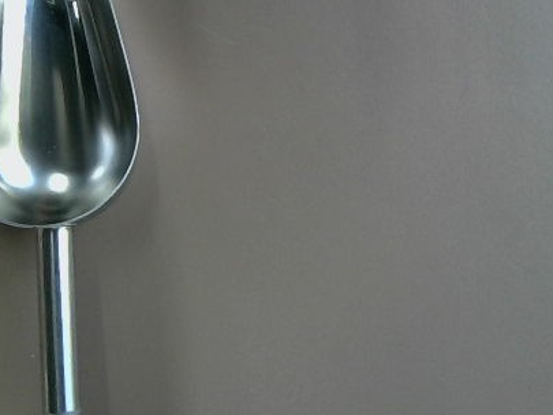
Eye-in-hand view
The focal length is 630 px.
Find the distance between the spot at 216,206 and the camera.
approx. 35.9 cm
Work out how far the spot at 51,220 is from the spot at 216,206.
approx. 9.0 cm
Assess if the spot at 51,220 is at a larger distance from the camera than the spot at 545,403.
no
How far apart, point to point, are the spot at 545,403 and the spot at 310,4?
approx. 26.2 cm
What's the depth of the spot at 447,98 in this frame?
approx. 35.4 cm
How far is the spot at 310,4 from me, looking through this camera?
approx. 34.9 cm
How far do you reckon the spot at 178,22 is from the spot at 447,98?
approx. 15.7 cm
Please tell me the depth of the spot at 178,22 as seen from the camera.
approx. 34.9 cm
